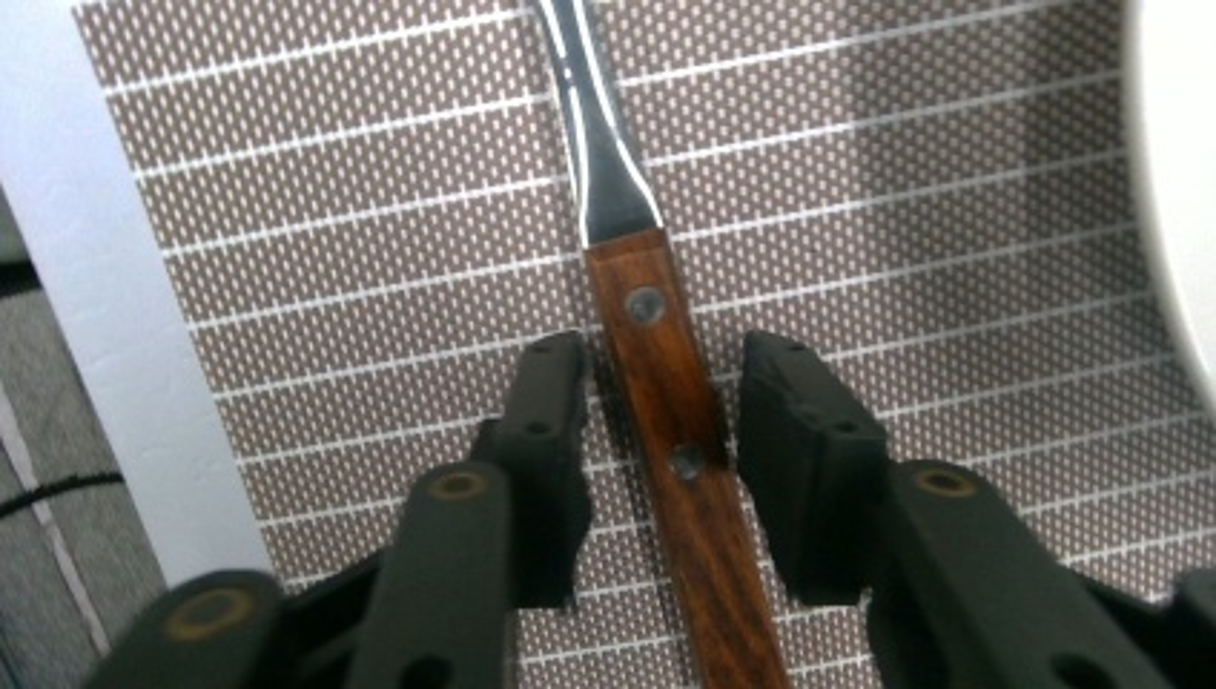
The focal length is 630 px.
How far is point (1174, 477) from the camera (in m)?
0.12
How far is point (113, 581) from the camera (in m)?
0.82
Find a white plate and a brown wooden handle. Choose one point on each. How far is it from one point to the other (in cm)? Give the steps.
White plate: at (1171, 35), depth ≈ 6.8 cm
Brown wooden handle: at (632, 265), depth ≈ 8.4 cm
Difference across the image ≈ 6.3 cm
Depth difference = 8.4 - 6.8 = 1.6 cm
Straight-line distance = sqrt(difference across the image^2 + depth difference^2) = sqrt(6.3^2 + 1.6^2) = 6.5 cm
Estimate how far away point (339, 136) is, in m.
0.10
